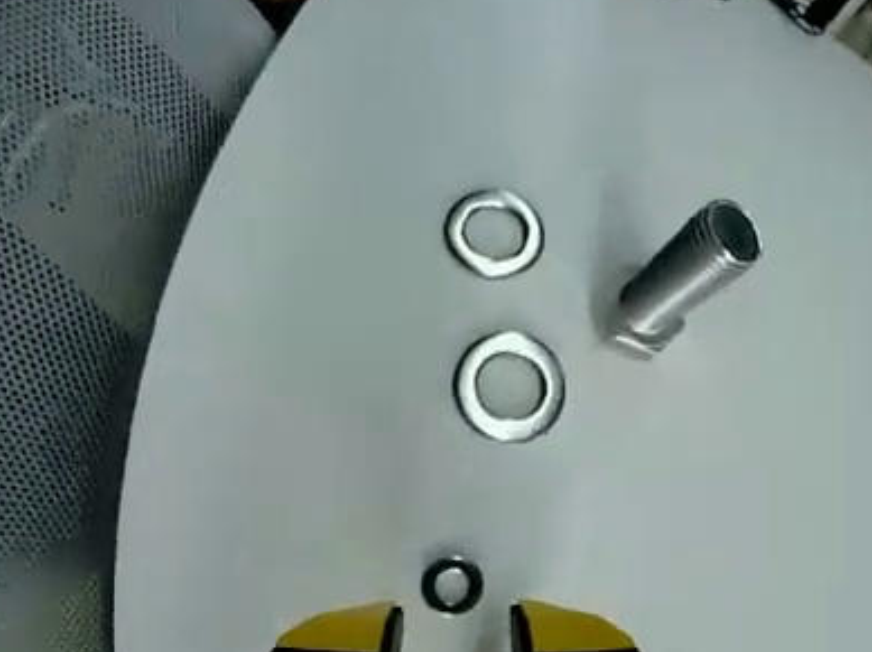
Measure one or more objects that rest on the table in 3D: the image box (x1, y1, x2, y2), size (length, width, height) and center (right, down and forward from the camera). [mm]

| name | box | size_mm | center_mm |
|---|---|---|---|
| silver metal bolt | [610, 199, 762, 358] | [24, 20, 68] | [68, -11, 128] |

